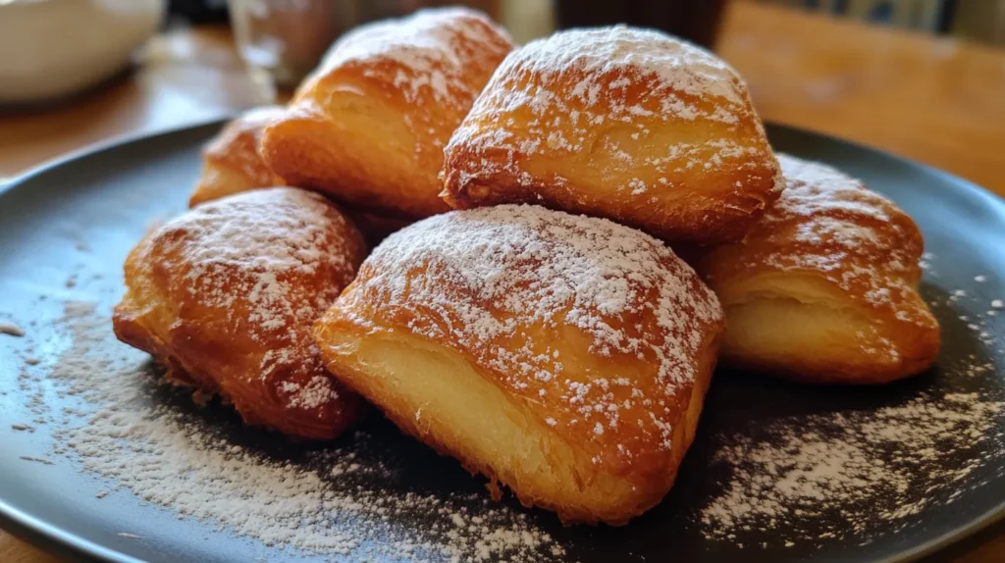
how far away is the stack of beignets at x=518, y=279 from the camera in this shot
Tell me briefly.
7.7 inches from the camera.
